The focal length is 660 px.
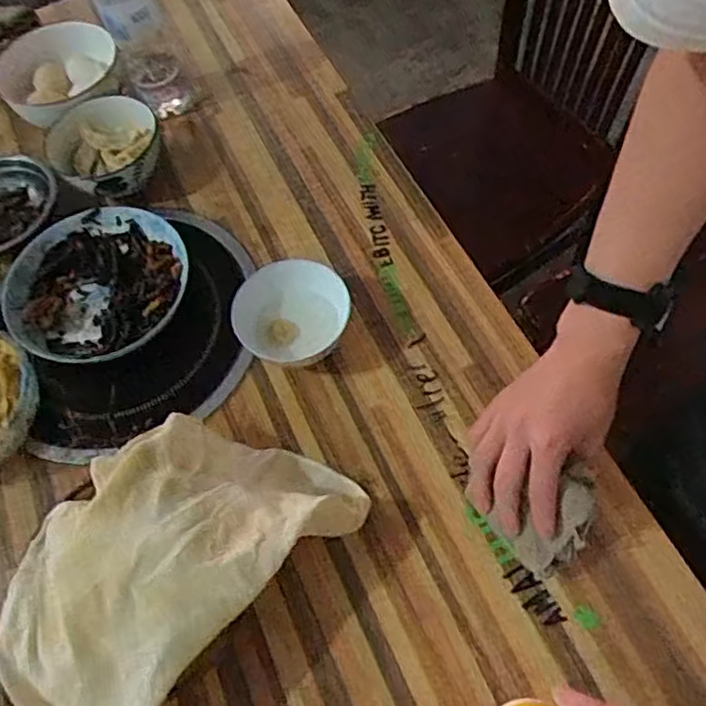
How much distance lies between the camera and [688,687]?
0.511m

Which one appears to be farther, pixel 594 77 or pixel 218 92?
pixel 594 77

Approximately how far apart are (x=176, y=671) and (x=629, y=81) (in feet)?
3.842

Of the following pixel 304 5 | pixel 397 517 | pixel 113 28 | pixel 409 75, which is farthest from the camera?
pixel 304 5

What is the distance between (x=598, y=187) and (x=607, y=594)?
0.876 m

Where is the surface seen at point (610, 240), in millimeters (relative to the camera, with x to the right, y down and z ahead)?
(189, -83, 487)

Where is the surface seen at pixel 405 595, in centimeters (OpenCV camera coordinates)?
(4.4, 20.4, 55.7)

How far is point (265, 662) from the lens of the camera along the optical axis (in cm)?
53.0

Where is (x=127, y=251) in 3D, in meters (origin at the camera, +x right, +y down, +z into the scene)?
(-0.257, -0.116, 0.756)

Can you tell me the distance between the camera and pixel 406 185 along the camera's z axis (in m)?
0.794

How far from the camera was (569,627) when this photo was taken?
1.760ft

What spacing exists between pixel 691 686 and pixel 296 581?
12.56 inches

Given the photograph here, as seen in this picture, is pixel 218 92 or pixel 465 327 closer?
pixel 465 327

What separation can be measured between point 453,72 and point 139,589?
199.5 cm

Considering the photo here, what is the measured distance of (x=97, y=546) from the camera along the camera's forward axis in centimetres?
48.6

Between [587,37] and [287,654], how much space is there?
1138 millimetres

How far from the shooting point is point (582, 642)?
0.531m

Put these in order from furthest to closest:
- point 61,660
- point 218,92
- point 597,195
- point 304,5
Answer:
point 304,5, point 597,195, point 218,92, point 61,660

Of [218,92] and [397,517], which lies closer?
[397,517]

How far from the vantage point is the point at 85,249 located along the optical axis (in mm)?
752

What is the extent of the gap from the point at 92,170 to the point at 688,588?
77.0 centimetres

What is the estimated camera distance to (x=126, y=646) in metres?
0.468

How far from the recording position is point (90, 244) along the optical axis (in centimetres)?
75.5
